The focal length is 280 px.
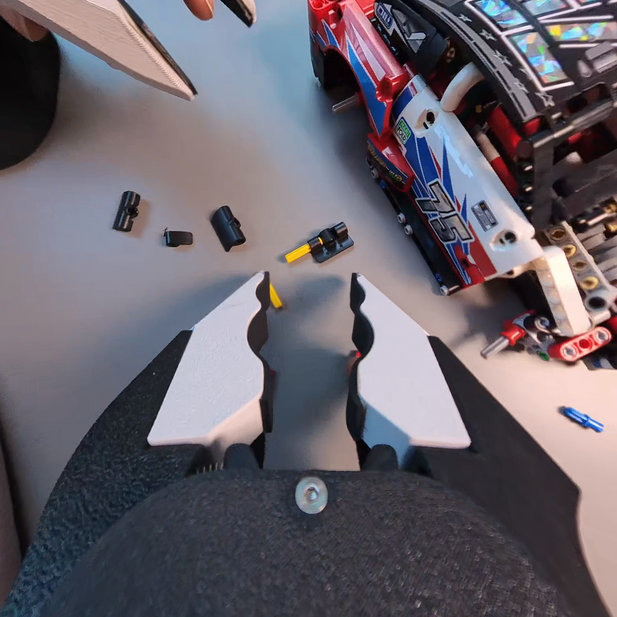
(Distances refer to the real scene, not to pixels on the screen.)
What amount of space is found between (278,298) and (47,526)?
121mm

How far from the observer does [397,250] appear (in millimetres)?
161

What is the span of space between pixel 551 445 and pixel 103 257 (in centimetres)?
27.7

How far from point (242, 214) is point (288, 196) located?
0.102ft

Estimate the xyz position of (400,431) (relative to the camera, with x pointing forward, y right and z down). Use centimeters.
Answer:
(6.5, 2.1, 2.8)

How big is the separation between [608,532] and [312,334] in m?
0.175

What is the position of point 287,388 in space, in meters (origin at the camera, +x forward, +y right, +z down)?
(0.158, -0.012, 0.044)

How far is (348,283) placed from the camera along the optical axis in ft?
0.530

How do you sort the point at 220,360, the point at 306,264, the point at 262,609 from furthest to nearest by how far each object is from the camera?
the point at 306,264, the point at 220,360, the point at 262,609

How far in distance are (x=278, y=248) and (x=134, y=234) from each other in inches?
3.67

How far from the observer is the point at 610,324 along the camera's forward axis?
0.411ft

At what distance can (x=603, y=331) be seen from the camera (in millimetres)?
121

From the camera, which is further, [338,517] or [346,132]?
[346,132]

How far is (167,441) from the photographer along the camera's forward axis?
6.3 centimetres

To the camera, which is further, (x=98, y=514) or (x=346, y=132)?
(x=346, y=132)

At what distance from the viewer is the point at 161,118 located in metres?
0.184

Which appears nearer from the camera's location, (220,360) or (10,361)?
(220,360)

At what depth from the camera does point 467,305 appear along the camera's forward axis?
6.08 inches

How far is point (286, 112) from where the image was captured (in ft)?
0.582

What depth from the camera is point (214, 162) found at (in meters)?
0.178

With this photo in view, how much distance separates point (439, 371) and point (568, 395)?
0.122m

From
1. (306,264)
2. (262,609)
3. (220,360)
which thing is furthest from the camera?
(306,264)

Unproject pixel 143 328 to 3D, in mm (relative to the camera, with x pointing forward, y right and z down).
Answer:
(168, -99, 11)
